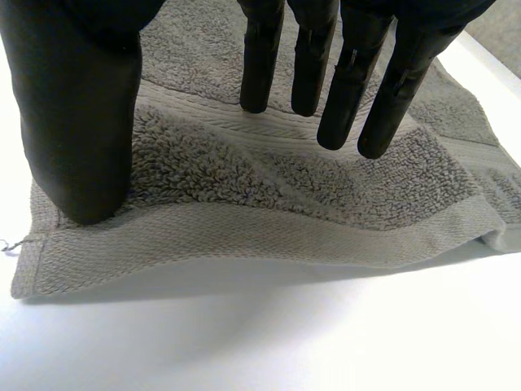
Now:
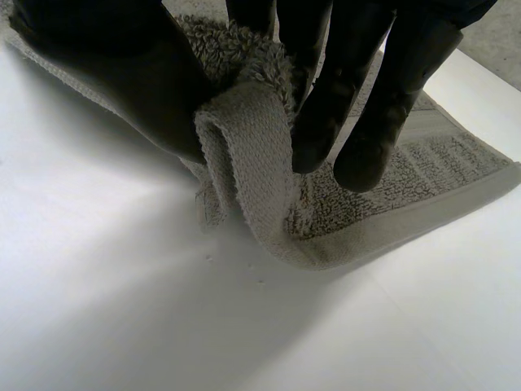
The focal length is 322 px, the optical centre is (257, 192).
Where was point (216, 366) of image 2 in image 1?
out of view
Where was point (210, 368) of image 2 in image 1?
out of view
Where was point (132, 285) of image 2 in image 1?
out of view
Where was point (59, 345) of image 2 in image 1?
out of view
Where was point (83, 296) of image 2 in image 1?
out of view
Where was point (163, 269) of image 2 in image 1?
out of view
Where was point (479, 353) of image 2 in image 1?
out of view
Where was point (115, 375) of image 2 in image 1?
out of view
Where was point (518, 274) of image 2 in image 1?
out of view
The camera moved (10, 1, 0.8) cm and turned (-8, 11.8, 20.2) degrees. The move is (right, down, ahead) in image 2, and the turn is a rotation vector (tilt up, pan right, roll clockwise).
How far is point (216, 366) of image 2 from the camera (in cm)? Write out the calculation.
Match in image 1: out of view, so can't triangulate
Depth ≈ 11.6 cm
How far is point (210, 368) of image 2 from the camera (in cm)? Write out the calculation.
Match in image 1: out of view, so can't triangulate
Depth ≈ 11.5 cm
